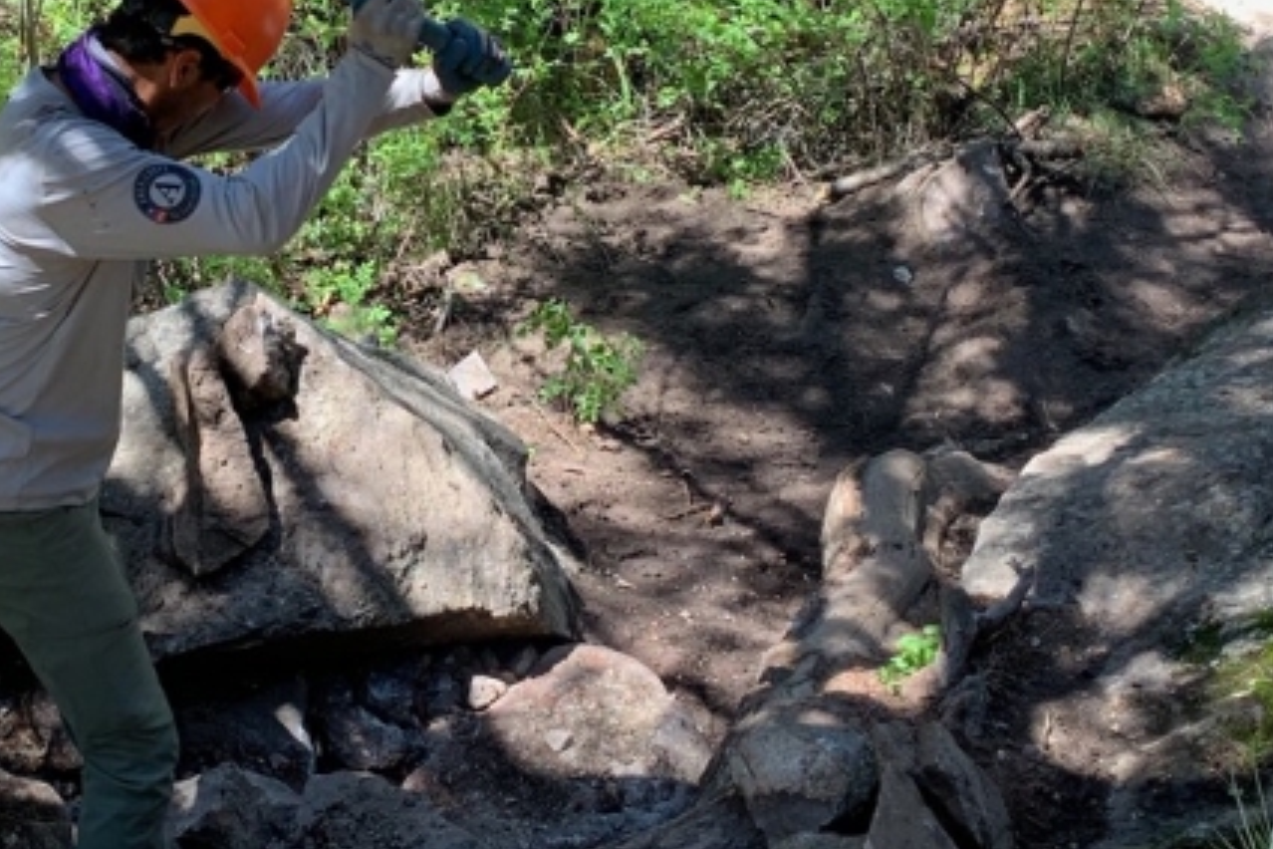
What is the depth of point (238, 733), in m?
5.027
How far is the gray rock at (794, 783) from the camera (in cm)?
388.9
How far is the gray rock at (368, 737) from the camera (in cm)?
508.6
